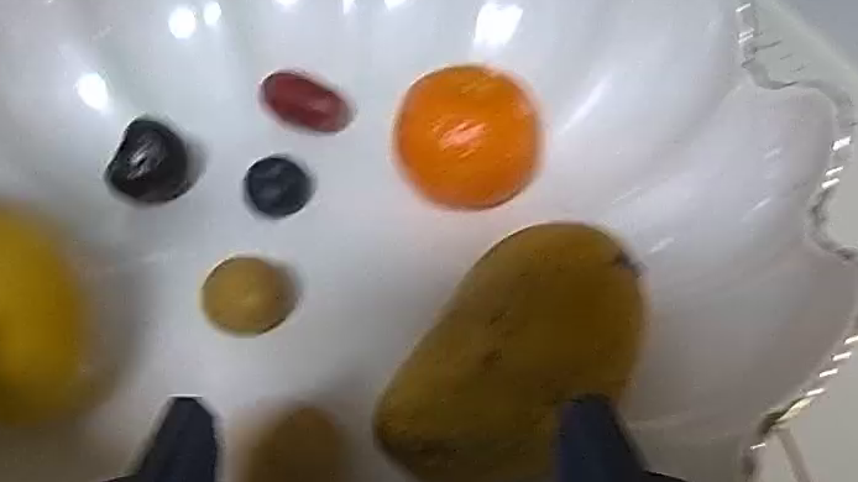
<question>Which has the narrower real-world width, the tangerine @ 469,136 or the small round fruit @ 298,455?</question>
<answer>The small round fruit</answer>
<question>In terms of width, is the small brownish fruit @ 246,294 smaller than 2 inches? Return a boolean.</question>
<answer>True</answer>
<question>The mango @ 518,356 stays put; to reach it, must the red date @ 304,99 move farther from the camera or closer to it?</question>
<answer>Closer</answer>
<question>Horizontal direction for moving the scalloped white bowl @ 636,4 to the blueberry @ 280,186? (left/right)</question>
<answer>Left</answer>
<question>which way does the mango @ 518,356 need to move to get to the red date @ 304,99? left or right?</question>
<answer>Left</answer>
<question>Identify the direction, left or right, in which the small round fruit @ 298,455 must move to be horizontally centred in the picture.</question>
<answer>Right</answer>
<question>Which side of the image would the red date @ 304,99 move toward on its way to the blackberry @ 147,161, the left or the right?</question>
<answer>Left</answer>
